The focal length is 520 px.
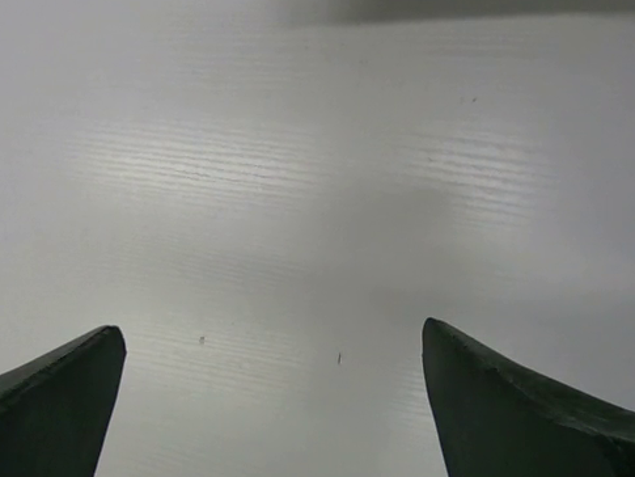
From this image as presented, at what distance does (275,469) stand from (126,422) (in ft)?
0.36

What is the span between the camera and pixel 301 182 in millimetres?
308

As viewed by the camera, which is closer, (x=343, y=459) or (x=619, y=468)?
(x=619, y=468)

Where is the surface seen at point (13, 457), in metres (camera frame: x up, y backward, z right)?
(-0.039, -0.086, -0.054)

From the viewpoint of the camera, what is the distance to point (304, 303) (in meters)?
0.31

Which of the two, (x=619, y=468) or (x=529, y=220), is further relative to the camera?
(x=529, y=220)

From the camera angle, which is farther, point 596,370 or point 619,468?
point 596,370

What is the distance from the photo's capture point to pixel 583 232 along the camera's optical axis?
0.911ft

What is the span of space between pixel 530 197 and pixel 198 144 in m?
0.19

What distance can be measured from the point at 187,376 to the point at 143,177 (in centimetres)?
13.3

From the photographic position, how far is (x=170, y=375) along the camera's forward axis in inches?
13.26

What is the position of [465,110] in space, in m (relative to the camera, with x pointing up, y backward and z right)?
(0.068, -0.286, 0.079)

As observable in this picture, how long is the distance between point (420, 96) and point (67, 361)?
0.778ft

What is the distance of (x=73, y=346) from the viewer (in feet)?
0.39

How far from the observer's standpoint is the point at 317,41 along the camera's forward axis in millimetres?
301

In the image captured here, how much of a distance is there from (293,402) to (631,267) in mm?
203

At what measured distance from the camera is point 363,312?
0.30m

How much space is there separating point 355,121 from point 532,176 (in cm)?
10.0

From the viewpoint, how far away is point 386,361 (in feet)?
1.00

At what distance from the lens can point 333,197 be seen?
30.5cm

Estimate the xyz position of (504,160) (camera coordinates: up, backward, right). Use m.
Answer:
(0.041, -0.283, 0.099)
